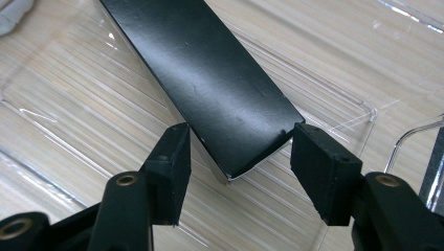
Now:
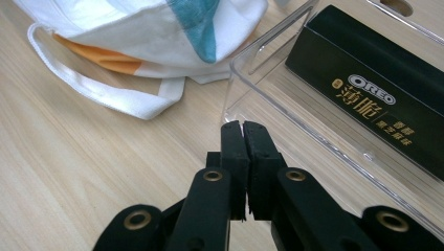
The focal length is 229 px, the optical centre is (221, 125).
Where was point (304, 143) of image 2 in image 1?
[111, 99]
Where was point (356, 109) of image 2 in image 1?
hidden
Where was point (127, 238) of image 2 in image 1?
on the gripper
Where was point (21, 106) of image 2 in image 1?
out of view
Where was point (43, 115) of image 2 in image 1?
out of view
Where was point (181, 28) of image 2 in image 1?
out of view
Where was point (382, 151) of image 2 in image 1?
hidden
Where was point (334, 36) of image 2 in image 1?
out of view
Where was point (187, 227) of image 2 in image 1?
on the gripper
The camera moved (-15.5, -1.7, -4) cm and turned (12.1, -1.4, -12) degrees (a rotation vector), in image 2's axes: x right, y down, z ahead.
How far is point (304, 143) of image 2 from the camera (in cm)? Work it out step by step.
In image 1: (111, 99)
Lens distortion: small
With the camera's turn undone = (111, 99) rotated by (-12.1, 1.4, 12) degrees = (122, 126)
Shift in x = 122 - 304 = -182 px
Pixels from centre = 122 - 221 = -99 px
Depth = (focal length · move right - pixels from centre · move ahead) / shift = (229 · (-15.5) - (-99) · (-4)) / (-182) = (-3549.5 - 396) / (-182) = -3945.5 / (-182) = 21.7 cm
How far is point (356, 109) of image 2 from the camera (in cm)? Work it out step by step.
In image 1: hidden, so can't triangulate
Estimated depth ≈ 21.9 cm
